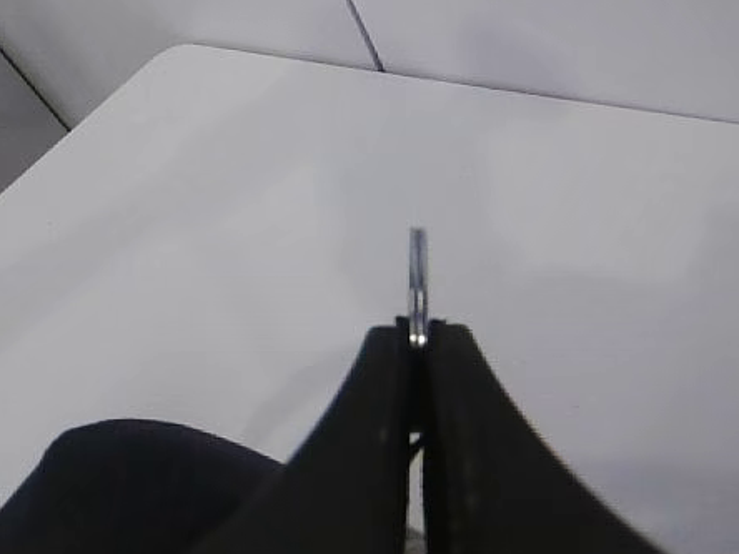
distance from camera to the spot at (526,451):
8 cm
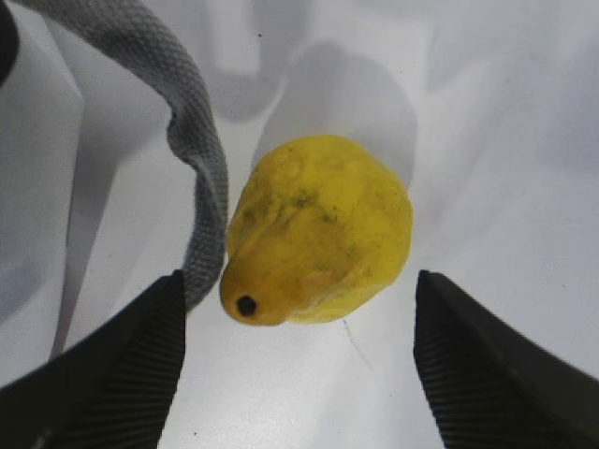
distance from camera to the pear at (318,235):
15 cm
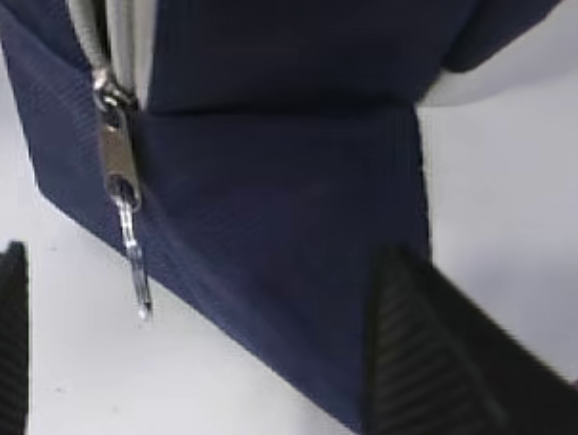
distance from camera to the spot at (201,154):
17 cm
